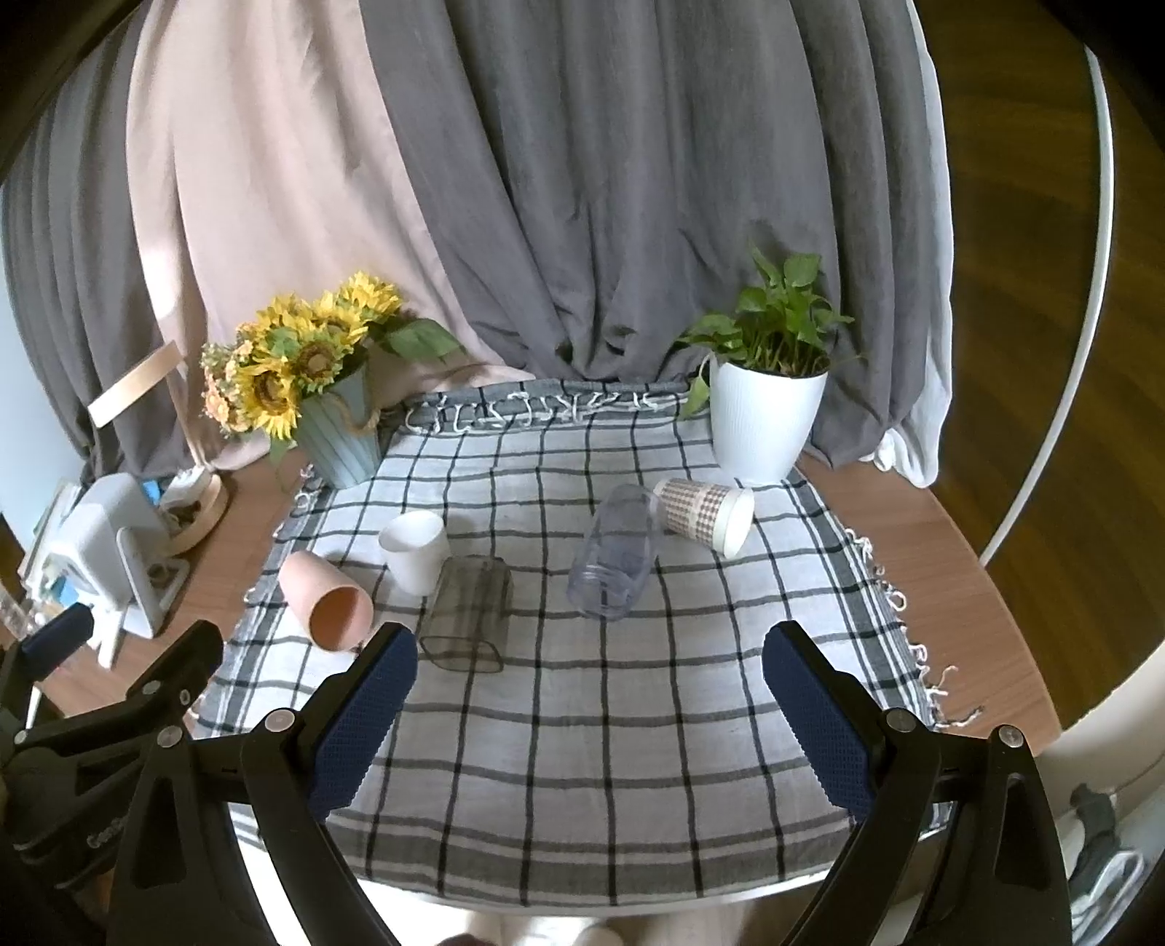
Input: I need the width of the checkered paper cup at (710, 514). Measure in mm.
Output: 58 mm
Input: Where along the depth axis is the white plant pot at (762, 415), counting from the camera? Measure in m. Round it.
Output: 0.46 m
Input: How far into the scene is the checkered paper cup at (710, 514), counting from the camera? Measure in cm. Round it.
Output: 42 cm
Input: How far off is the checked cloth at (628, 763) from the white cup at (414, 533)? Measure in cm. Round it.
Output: 30 cm
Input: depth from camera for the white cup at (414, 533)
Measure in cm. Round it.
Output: 43 cm
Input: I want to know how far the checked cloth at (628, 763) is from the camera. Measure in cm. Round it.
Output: 30 cm
